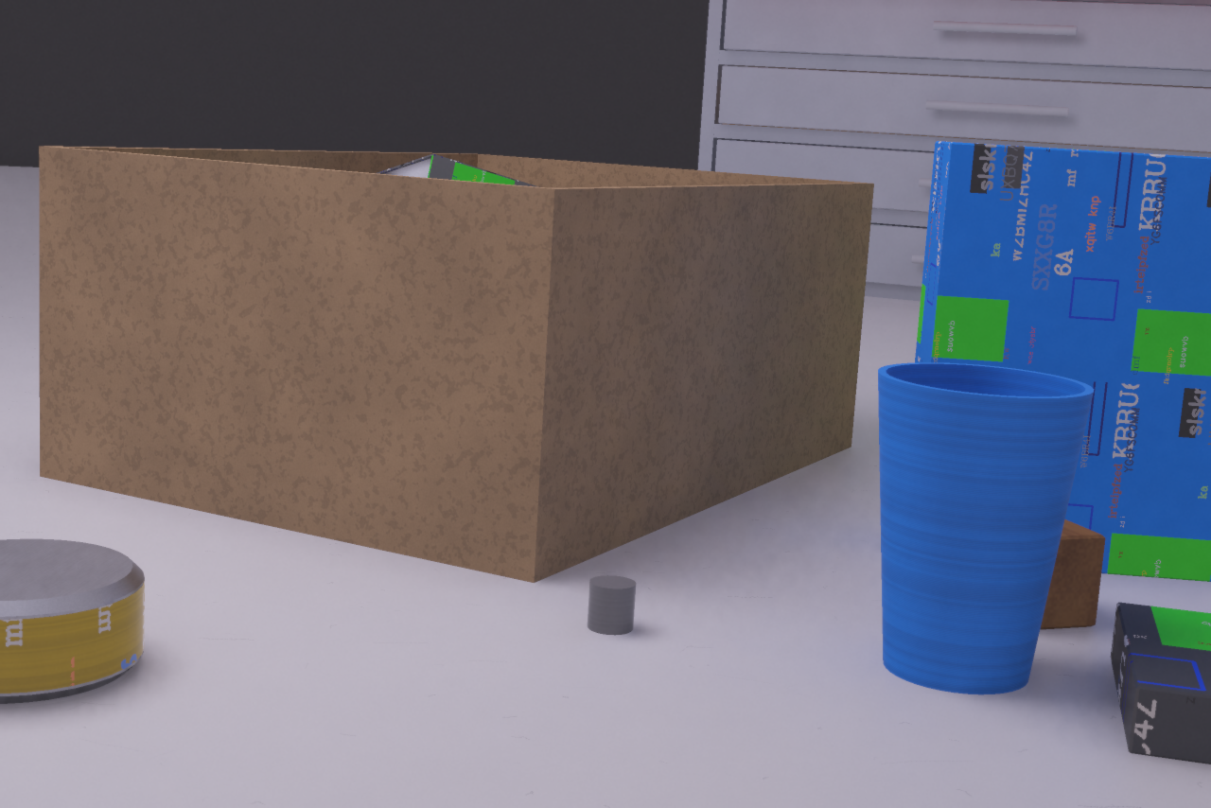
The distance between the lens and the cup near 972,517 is 23 inches.
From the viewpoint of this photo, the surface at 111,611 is 21 inches away.
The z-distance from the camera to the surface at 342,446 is 29 inches.
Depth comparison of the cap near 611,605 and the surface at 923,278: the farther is the surface at 923,278.
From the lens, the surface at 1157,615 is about 25 inches away.
